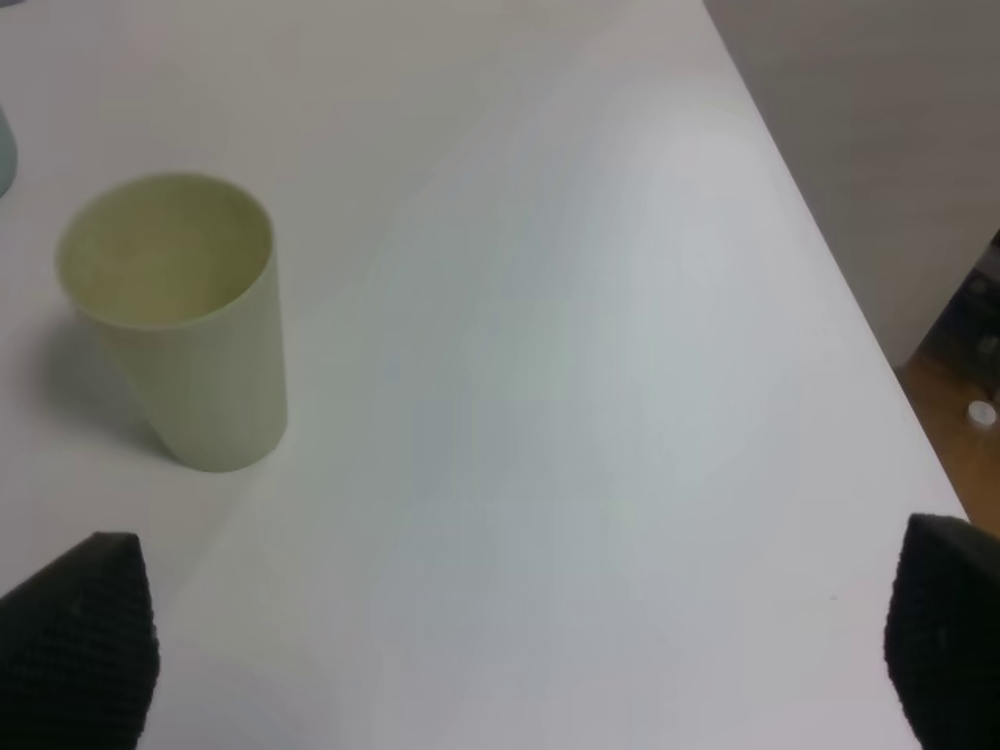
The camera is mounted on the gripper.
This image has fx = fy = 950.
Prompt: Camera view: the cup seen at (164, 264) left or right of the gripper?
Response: Left.

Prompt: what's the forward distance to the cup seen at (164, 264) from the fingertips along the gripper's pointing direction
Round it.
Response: 0.25 m.

